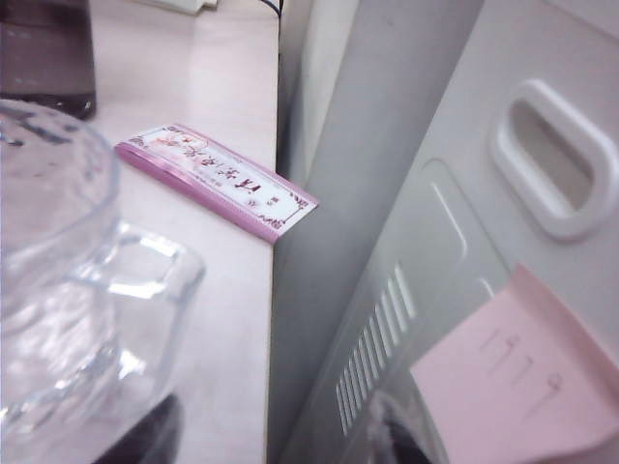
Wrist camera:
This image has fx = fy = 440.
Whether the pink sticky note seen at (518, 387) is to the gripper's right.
yes

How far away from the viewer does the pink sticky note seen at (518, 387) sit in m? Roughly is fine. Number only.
0.17

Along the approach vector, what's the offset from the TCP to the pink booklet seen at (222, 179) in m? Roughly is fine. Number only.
0.21

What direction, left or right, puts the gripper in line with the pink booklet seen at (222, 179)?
left

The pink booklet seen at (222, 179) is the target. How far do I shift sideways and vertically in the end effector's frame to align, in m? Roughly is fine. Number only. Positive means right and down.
-0.06, 0.03

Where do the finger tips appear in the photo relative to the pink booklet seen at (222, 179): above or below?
below

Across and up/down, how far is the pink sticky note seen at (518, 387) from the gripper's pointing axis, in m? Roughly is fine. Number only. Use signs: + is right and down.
0.09, 0.06

